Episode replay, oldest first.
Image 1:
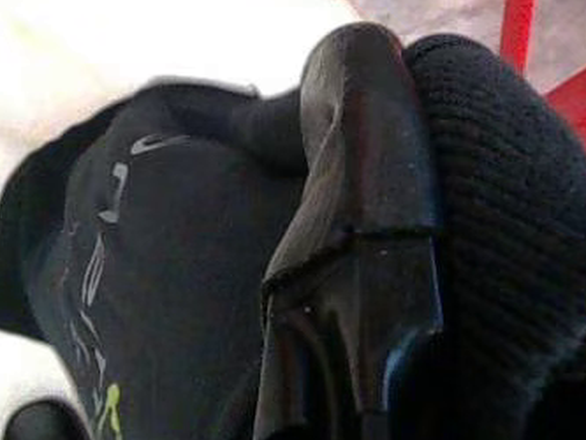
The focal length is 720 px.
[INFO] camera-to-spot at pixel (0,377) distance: 25.4 inches
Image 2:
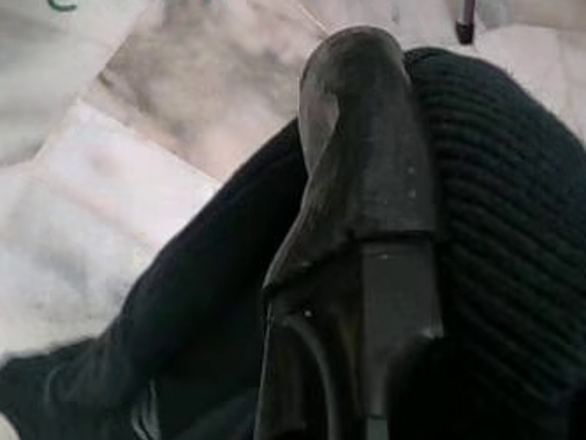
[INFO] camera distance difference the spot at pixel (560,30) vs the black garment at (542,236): 41.5 inches
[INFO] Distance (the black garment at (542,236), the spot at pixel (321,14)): 42.1 inches
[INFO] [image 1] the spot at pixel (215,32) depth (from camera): 28.1 inches
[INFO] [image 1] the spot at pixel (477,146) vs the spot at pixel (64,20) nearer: The spot at pixel (477,146)
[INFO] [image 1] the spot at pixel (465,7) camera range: 29.9 inches
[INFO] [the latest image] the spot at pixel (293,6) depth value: 42.9 inches
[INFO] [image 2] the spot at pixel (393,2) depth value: 43.9 inches
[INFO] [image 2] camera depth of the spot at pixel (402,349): 2.8 inches
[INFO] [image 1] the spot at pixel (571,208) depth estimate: 2.4 inches
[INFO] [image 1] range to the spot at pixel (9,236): 25.2 inches
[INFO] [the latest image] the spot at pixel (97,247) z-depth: 34.4 inches
